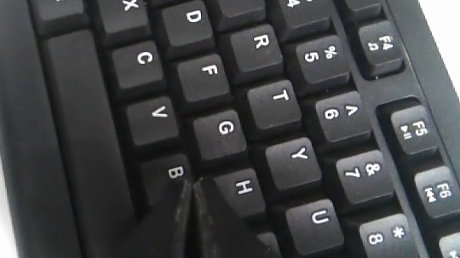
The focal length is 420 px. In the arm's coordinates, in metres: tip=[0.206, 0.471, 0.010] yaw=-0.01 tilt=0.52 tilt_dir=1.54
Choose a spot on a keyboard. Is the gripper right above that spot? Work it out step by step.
Keyboard: pixel (261, 61)
Where the gripper would land: (192, 231)
Error right in the image ≈ 0.020 m
Error up in the image ≈ 0.052 m
Image right, in the arm's axes = (cos(yaw), sin(yaw)) = (cos(-0.01), sin(-0.01)) = (1.000, -0.010)
Image up, in the arm's axes = (-sin(yaw), cos(yaw)) = (0.010, 1.000)
Move = error right × image right + error up × image up = 0.020 × (1.000, -0.010) + 0.052 × (0.010, 1.000) = (0.021, 0.052) m
New position = tip + move = (0.206, 0.471) + (0.021, 0.052) = (0.227, 0.523) m
Distance to move = √(0.021² + 0.052²) = 0.056 m
Lined up (within 0.02 m)? 0.056 ≥ 0.02, so no
